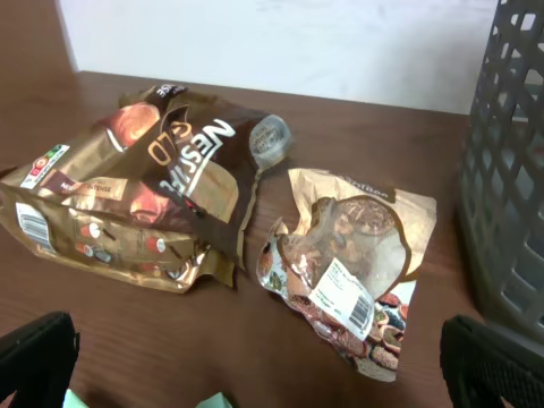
(1) Compute the depth of pixel 357,211 in camera coordinates.
Solution: The camera sees pixel 357,211 at a depth of 0.329 m.
(2) Is pixel 39,122 less than 1 m out from the lens?
Solution: yes
(3) How far from pixel 181,204 is pixel 50,265?
Solution: Going straight from pixel 50,265 to pixel 181,204 covers 0.138 m.
(4) At what distance from the camera does pixel 303,300 appear?
Solution: The camera is separated from pixel 303,300 by 0.258 m.
(5) Say the depth of pixel 50,265.
Solution: Pixel 50,265 appears at a camera distance of 0.313 m.
(6) Which is closer: pixel 416,57, pixel 181,204?
Solution: In the comparison between pixel 416,57 and pixel 181,204, the closer to the camera is pixel 181,204.
(7) Camera-to-pixel 371,65 range?
Solution: Pixel 371,65 is at a depth of 0.553 m.
